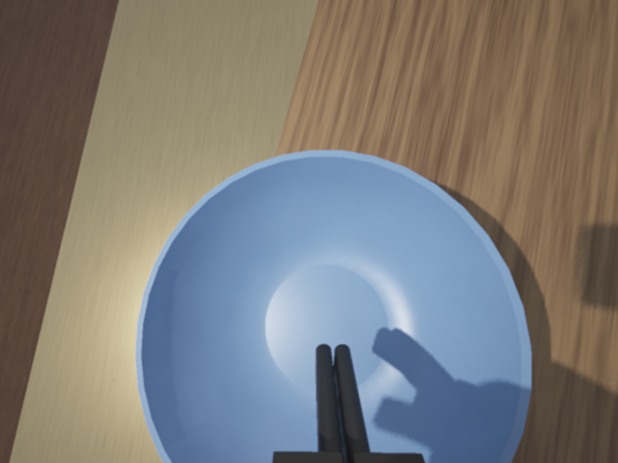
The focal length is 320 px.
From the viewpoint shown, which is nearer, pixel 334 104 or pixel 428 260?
pixel 428 260

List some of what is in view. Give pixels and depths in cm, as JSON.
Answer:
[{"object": "bowl", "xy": [332, 284], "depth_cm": 17.0}]

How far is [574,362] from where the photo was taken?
5.67 inches

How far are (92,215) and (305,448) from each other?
197mm

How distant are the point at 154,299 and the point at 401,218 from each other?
0.120m

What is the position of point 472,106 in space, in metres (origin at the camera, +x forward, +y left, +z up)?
(0.177, -0.089, 0.068)

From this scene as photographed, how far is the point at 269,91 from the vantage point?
20.9 cm

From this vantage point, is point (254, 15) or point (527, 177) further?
point (254, 15)

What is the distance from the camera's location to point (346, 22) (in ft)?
0.674

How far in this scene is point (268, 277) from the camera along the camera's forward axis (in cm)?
17.7

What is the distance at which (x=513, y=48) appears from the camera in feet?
0.587

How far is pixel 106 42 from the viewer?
131.7 cm

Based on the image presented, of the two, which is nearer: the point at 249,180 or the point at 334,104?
the point at 249,180

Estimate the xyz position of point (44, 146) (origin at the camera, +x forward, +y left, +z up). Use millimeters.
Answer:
(1274, 1048, 335)

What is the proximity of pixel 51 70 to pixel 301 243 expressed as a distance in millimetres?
1741

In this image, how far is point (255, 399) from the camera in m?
0.160

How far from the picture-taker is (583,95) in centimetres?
16.6

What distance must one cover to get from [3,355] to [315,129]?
149.3cm
